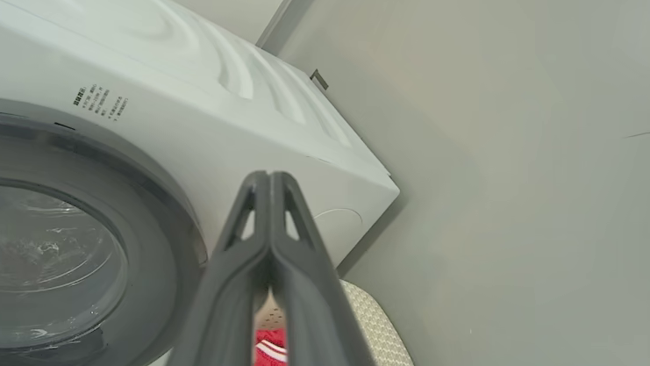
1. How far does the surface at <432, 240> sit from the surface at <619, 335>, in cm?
Estimated: 22.4 centimetres.
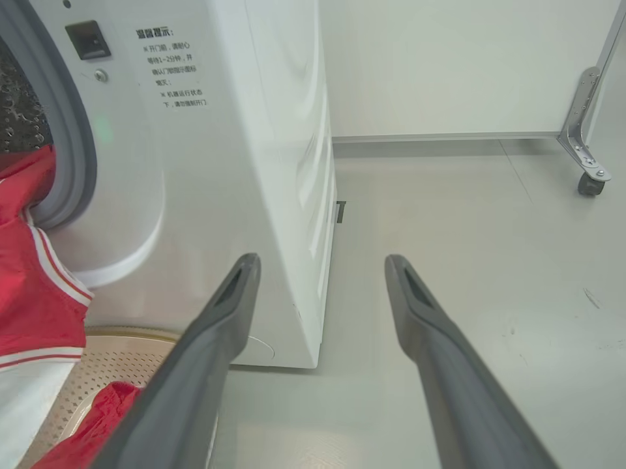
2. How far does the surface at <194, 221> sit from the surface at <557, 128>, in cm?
Estimated: 90.0 centimetres.
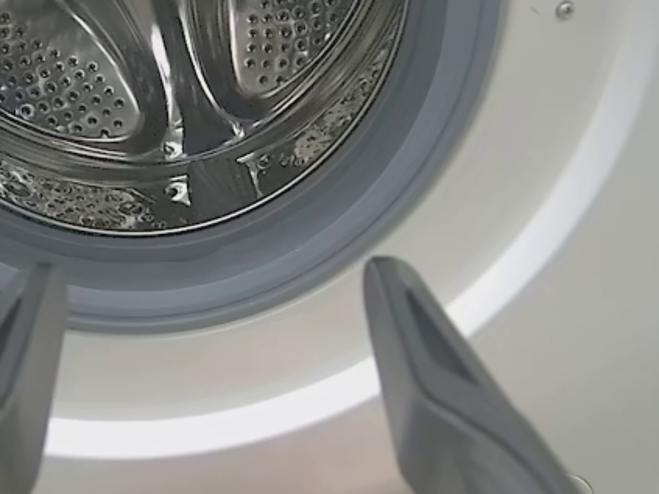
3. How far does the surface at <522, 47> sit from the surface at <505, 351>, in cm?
Estimated: 17.1 centimetres.
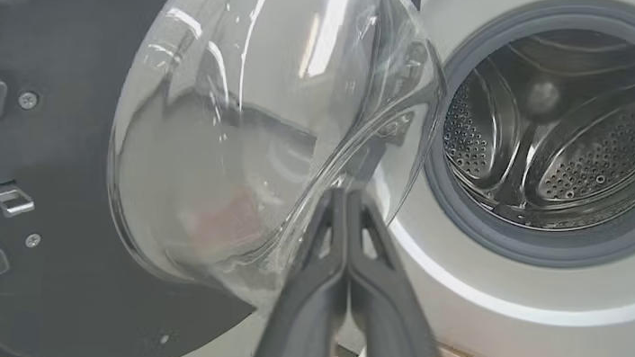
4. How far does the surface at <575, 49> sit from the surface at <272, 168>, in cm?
Estimated: 41.4 centimetres.
